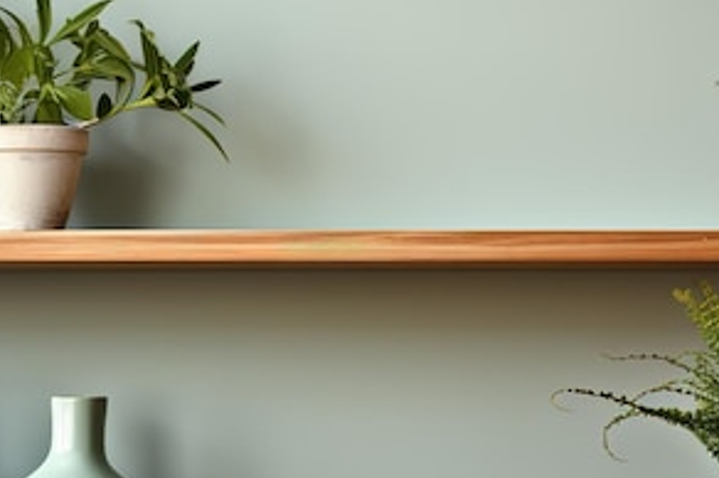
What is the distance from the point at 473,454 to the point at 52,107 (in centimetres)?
62

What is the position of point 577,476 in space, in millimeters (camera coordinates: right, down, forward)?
(252, 275, 2024)

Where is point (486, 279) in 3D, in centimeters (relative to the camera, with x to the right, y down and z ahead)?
(15, 5, 204)

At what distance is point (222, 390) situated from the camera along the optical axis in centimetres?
203

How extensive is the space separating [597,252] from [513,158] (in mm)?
229

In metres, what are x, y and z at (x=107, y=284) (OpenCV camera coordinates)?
(-0.29, 0.05, 2.04)

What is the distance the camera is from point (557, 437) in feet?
6.65

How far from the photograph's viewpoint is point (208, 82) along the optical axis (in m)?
2.03

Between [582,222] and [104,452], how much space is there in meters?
0.60

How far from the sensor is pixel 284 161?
2.04 meters

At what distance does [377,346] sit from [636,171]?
36cm

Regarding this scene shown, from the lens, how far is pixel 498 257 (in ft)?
6.09

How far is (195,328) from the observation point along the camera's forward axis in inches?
80.2

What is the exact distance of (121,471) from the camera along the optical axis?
2.03 m

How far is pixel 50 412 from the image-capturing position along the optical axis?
6.66ft

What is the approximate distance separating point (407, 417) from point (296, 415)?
0.13 meters

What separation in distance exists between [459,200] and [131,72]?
15.8 inches

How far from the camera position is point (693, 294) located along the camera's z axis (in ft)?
6.68
